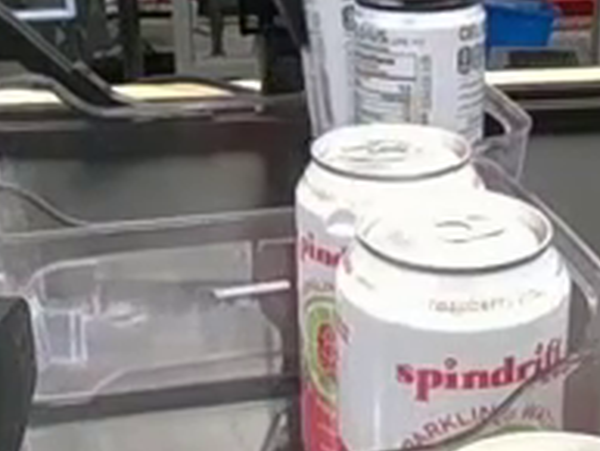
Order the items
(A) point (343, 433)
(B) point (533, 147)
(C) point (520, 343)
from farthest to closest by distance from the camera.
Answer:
(B) point (533, 147)
(A) point (343, 433)
(C) point (520, 343)

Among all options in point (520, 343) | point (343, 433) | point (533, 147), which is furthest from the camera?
point (533, 147)

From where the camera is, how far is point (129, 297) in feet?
1.592

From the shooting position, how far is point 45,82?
750 millimetres

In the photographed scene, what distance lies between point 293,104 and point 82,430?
14.56 inches

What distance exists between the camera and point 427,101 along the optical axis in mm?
418

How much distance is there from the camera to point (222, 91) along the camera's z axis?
77.0 centimetres

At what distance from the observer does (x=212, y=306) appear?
0.484 metres

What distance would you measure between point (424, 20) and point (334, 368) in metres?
0.163

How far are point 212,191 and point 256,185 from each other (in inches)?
1.17

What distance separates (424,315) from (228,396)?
18.9cm

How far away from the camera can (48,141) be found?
73.4 cm

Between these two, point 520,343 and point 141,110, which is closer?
point 520,343

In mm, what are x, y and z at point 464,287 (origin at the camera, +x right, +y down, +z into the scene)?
(43, 16, 265)

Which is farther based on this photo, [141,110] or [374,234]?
[141,110]

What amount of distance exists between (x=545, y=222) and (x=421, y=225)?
3.5cm

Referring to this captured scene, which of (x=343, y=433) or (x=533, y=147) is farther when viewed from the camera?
(x=533, y=147)

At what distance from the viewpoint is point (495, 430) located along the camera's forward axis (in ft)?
0.887

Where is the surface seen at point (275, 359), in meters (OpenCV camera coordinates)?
(-0.011, 0.060, 0.461)

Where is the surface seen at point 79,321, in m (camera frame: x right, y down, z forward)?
(-0.103, 0.044, 0.473)

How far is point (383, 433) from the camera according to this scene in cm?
28.3

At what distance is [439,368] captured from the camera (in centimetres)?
26.7

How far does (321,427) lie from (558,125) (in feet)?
1.643
